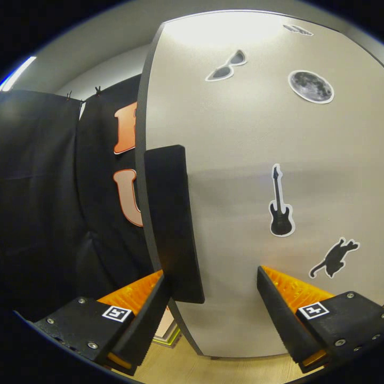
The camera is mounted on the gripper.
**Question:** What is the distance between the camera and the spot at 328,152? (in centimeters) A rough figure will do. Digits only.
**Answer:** 11

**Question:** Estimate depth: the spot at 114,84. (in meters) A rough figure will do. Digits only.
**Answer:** 0.69

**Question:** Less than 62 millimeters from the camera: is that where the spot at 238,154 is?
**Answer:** No

